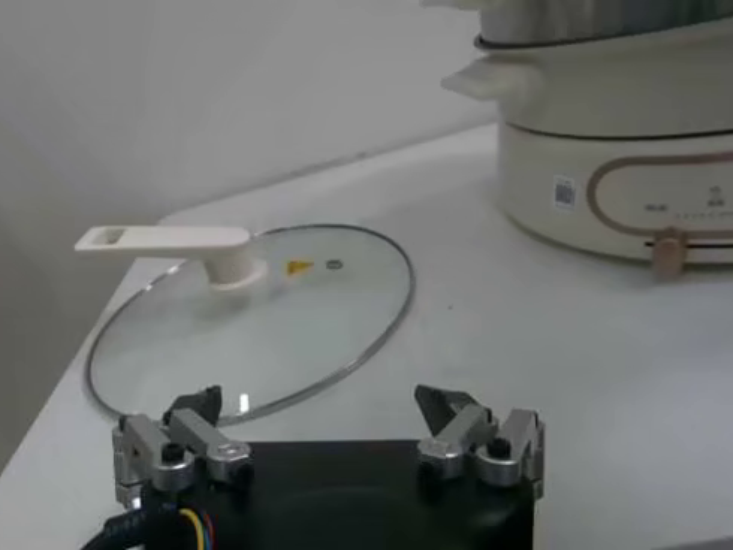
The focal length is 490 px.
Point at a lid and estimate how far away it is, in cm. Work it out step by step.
Position in the image: (268, 341)
Edge pixels: (90, 389), (412, 268)
Size in the image = √((412 - 90)² + (389 - 268)²) = 344 px
Real size ≈ 27.2 cm
Distance = focal length · real size / size in the image = 490 · 27.2 / 344 = 38.7 cm
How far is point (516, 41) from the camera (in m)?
0.314
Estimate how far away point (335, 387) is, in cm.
30.7
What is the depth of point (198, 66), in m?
0.652
